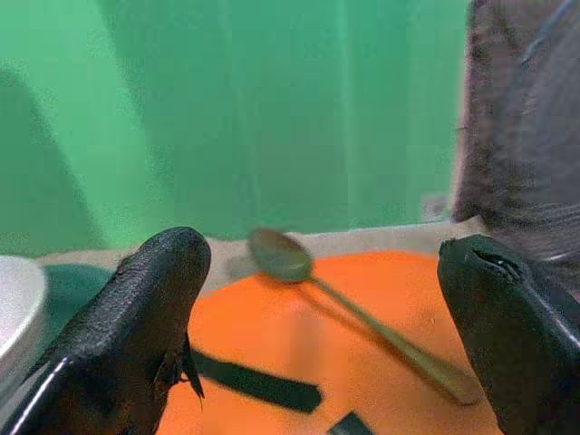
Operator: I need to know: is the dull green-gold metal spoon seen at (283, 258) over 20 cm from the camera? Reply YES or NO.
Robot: YES
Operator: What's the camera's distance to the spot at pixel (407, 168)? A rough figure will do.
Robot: Roughly 30 cm
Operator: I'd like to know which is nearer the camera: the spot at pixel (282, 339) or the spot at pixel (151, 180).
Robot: The spot at pixel (282, 339)
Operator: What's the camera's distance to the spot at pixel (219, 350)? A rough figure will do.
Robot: Roughly 22 cm
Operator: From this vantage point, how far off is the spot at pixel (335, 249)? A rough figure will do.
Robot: Roughly 31 cm
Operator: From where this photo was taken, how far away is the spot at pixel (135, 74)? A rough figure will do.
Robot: Roughly 28 cm
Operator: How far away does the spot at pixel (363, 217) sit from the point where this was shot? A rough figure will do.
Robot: Roughly 32 cm
